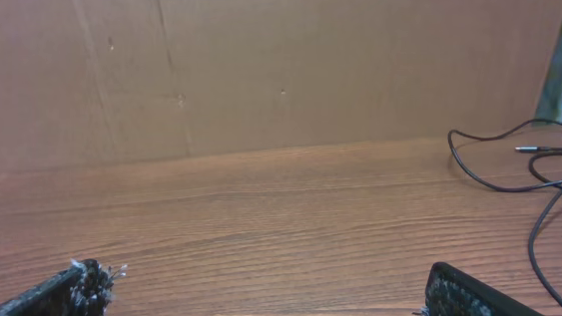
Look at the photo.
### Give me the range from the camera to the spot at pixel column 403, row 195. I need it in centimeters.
45.6cm

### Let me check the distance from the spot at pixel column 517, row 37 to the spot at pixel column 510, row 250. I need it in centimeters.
40.6cm

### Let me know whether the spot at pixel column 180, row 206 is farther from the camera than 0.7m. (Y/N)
N

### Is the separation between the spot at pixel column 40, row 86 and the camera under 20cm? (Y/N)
N

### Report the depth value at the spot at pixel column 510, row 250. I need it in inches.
13.7in

